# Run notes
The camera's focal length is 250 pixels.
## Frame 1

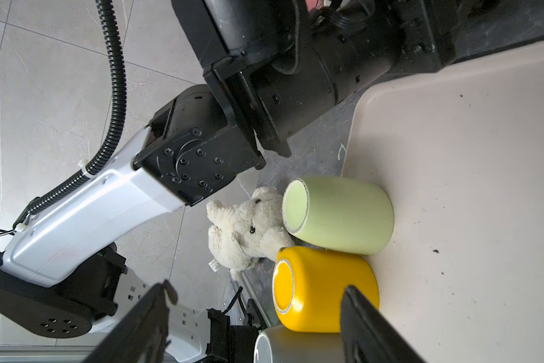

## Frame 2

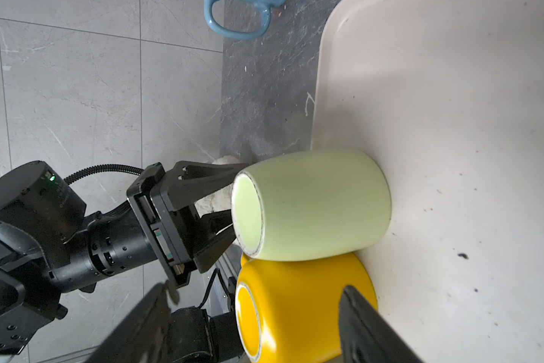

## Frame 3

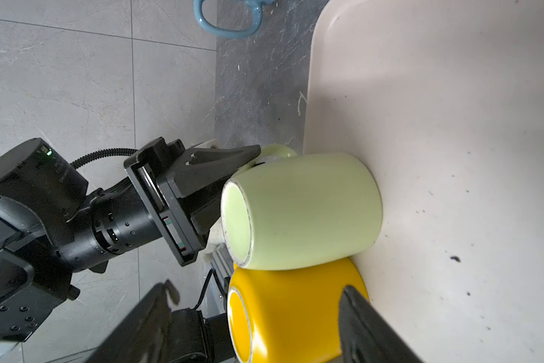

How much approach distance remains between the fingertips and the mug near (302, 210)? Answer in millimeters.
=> 73 mm
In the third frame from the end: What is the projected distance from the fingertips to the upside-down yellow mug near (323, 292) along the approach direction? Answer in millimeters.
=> 107 mm
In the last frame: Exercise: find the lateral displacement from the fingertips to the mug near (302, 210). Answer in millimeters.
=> 35 mm right
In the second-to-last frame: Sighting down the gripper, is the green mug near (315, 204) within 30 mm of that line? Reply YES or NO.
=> NO
